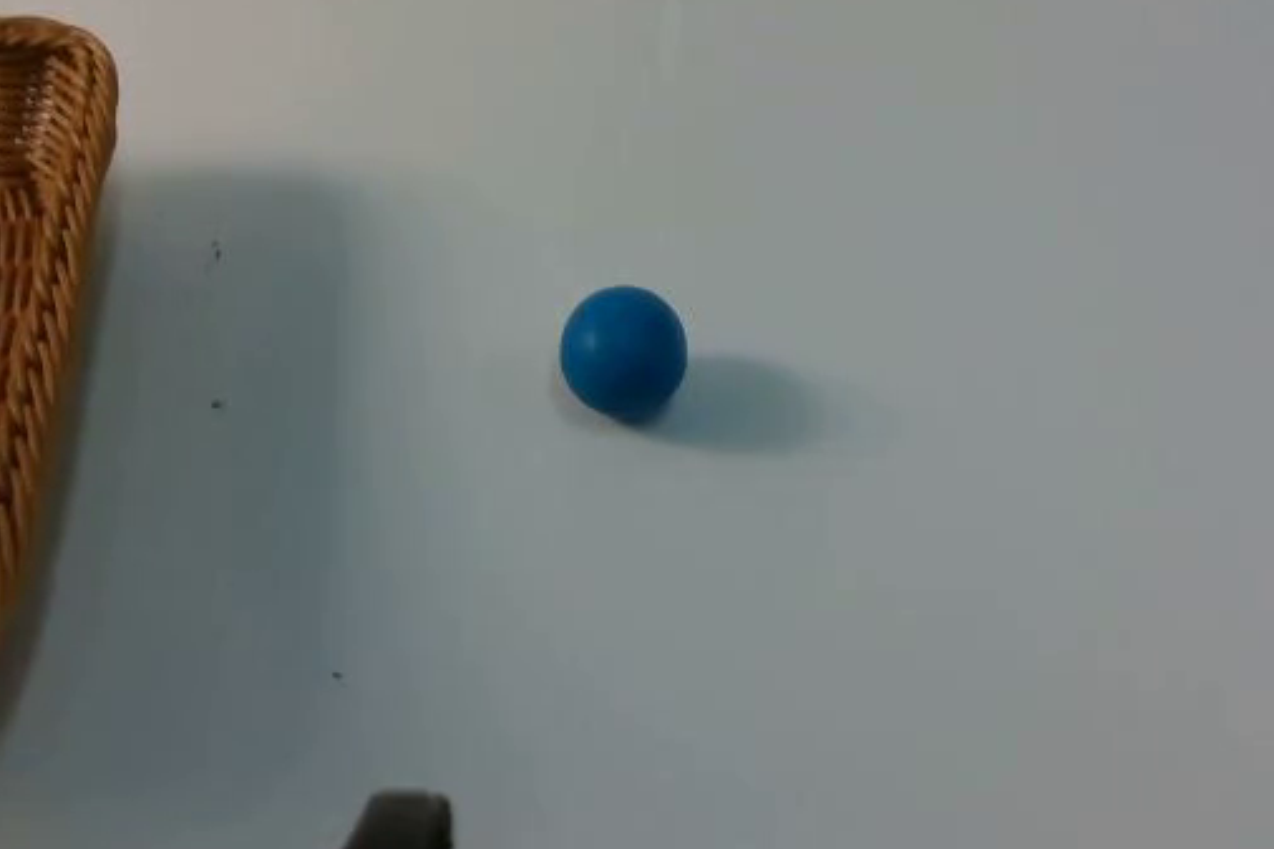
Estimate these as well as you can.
What's the camera depth reading for the small blue ball at (620, 348)? Answer: Maybe 0.491 metres.
gripper aperture needed for the small blue ball at (620, 348)? Answer: Around 0.043 metres across.
Range to the basket at (49, 273)? Answer: Around 0.488 metres.
